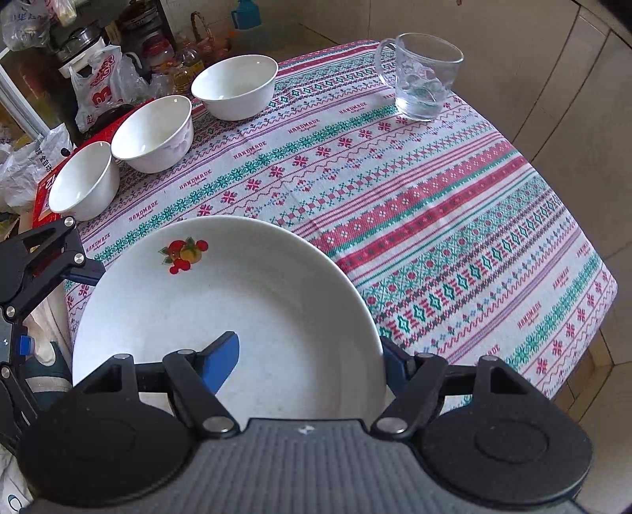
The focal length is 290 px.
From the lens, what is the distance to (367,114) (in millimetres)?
320

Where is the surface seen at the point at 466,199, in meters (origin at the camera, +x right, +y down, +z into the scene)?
(0.166, -0.075, 0.266)

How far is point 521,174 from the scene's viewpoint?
27.4 cm

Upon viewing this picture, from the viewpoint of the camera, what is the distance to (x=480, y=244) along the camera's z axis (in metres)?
0.247

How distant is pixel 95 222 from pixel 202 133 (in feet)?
0.585

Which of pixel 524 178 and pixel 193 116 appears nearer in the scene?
pixel 524 178

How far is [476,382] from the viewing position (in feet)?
0.226

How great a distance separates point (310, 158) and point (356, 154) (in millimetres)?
50

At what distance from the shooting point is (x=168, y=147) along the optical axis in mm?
267

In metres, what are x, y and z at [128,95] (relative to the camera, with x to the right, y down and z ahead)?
(-0.743, -0.736, 0.895)

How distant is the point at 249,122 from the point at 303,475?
36.8cm

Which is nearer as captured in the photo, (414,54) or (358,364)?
(358,364)

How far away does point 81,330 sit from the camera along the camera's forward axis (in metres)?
0.122

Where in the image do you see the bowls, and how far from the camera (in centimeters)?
(154, 135), 31.8 centimeters

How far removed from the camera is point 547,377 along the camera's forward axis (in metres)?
0.194

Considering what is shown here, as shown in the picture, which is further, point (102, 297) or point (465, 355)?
point (465, 355)

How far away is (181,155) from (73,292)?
0.206 metres

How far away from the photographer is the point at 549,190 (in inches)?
10.36
